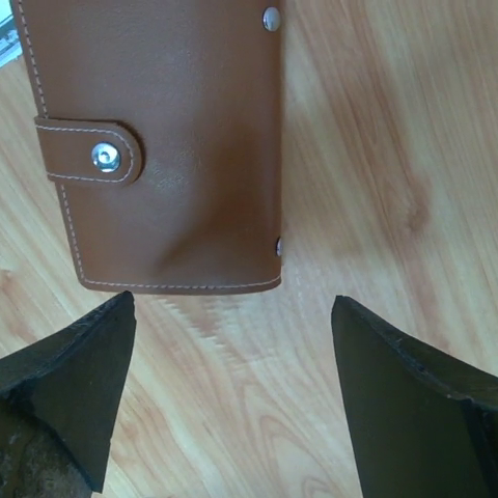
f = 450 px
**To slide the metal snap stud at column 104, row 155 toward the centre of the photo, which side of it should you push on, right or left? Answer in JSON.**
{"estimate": "left"}

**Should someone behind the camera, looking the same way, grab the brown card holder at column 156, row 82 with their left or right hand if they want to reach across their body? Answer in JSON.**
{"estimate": "right"}

